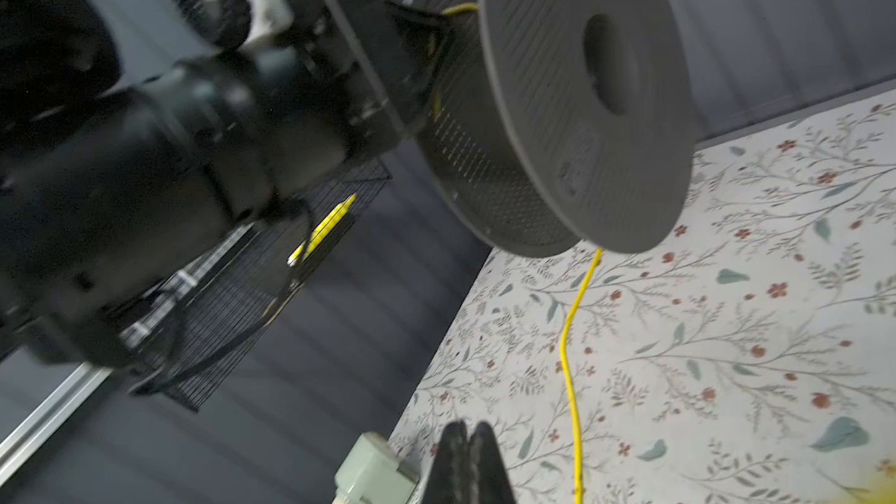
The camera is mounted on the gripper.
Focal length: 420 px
Going 10 cm along the direction the fingers point: short of the grey spool at (580, 16) still? Return a boolean.
true

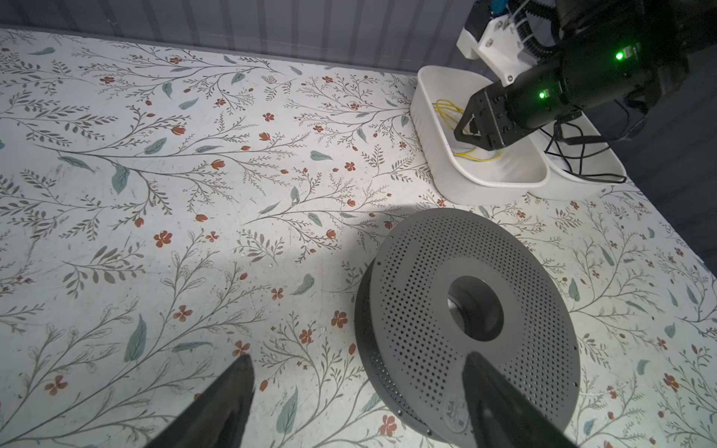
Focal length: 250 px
Going 25 cm along the direction the fingers point: short of the grey perforated spool at (444, 245) still? Return a boolean.
false

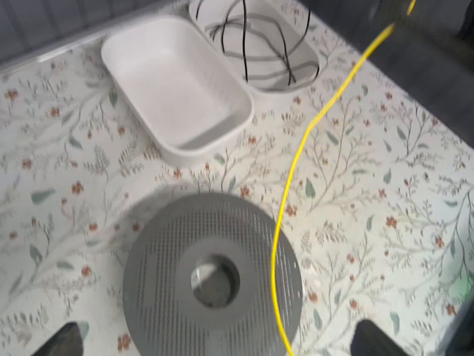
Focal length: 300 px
Going 30 cm along the direction the fingers point: short of the grey perforated spool at (212, 349) still? Return a boolean.
false

